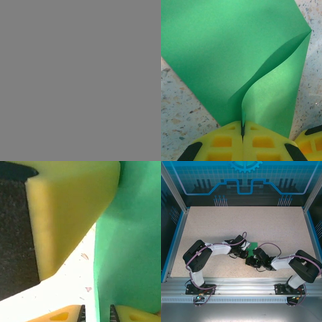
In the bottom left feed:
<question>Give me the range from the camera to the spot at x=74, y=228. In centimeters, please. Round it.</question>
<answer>7 centimeters.</answer>
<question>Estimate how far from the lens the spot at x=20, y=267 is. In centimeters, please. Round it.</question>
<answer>6 centimeters.</answer>
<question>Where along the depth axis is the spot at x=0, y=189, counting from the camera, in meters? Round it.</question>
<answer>0.05 meters.</answer>
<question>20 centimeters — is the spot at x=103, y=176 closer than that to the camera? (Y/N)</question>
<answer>Y.</answer>
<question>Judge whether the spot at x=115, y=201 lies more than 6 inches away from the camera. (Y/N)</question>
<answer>N.</answer>
